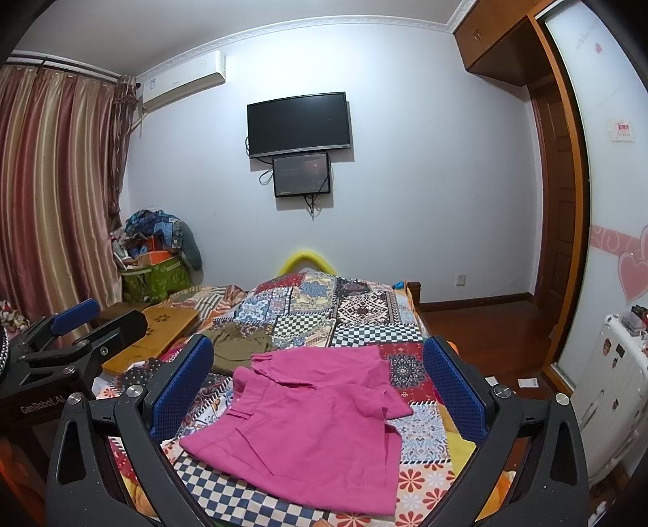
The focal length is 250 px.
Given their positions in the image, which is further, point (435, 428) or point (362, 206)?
point (362, 206)

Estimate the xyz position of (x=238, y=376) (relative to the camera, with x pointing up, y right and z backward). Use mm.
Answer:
(-211, -155, -444)

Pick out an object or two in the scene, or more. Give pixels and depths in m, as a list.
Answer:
- olive garment (239,345): 0.678 m
- patchwork bedspread (348,316): 0.781 m

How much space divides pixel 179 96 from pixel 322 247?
1.83 metres

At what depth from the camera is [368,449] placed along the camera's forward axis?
299 mm

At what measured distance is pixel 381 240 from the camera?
1764 millimetres

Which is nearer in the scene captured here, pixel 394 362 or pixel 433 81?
pixel 394 362

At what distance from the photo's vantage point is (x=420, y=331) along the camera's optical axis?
0.67 meters

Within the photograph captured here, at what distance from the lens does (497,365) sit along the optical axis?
43.46 inches

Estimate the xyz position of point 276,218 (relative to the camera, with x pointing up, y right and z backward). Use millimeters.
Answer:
(366, -291, -1781)

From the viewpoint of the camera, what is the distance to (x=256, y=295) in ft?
3.33

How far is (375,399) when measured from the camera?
1.252 feet

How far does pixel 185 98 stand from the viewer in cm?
154.3

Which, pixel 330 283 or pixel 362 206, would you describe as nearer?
pixel 330 283

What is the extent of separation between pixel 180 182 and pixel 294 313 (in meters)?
1.60

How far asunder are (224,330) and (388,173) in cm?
146.9

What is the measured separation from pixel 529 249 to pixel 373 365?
84.91 inches

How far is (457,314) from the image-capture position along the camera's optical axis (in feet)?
5.78
